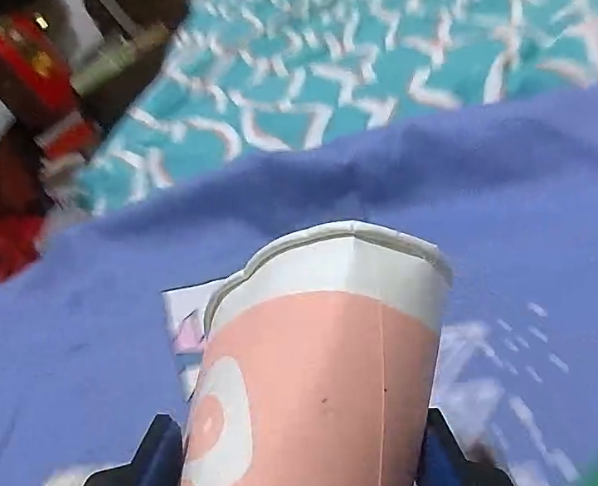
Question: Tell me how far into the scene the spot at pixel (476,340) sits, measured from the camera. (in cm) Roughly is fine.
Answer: 23 cm

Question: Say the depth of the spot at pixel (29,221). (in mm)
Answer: 1701 mm

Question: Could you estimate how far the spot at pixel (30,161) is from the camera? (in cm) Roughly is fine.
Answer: 175 cm

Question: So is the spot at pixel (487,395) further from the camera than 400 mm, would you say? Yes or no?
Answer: no

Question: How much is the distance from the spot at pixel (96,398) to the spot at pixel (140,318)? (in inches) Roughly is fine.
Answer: 3 in

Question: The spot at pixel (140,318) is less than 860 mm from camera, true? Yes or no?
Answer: yes

